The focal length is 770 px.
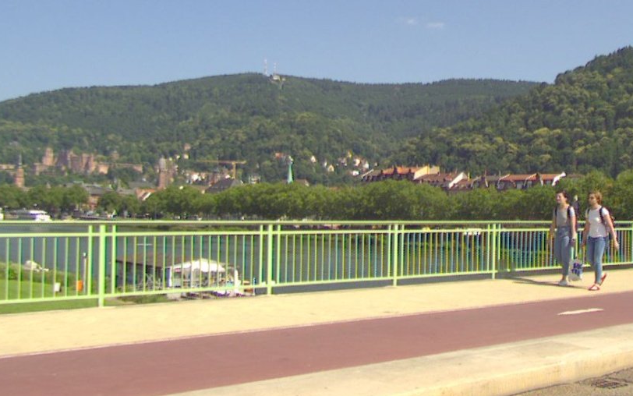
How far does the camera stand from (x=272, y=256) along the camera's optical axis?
11277 millimetres

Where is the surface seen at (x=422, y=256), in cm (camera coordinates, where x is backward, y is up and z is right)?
(-1306, -96, 181)

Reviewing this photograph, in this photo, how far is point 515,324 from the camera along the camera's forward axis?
8764mm

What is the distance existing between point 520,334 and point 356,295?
135 inches

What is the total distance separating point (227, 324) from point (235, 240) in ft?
7.96

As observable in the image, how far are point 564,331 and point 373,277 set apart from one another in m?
4.45

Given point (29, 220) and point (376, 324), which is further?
point (29, 220)

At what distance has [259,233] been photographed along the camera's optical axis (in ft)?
36.3

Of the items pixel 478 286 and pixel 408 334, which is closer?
pixel 408 334

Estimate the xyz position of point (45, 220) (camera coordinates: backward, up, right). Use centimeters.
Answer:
(-945, -26, -318)

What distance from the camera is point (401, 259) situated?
41.5ft

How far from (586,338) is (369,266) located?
16.0 ft

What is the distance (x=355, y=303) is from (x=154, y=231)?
2791 millimetres

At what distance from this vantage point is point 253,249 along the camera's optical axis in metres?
11.1

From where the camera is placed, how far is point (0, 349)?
7.11 m

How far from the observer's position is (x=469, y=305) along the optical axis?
10416 mm

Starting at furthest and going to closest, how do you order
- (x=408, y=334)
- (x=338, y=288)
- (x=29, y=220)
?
(x=338, y=288) > (x=29, y=220) > (x=408, y=334)

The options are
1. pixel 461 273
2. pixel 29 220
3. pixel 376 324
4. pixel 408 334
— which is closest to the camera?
pixel 408 334

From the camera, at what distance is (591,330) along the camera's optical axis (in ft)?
27.7

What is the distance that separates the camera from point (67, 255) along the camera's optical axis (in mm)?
9607

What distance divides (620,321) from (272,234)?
4.94 metres

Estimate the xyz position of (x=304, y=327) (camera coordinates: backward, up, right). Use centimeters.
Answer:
(-851, -136, -12)
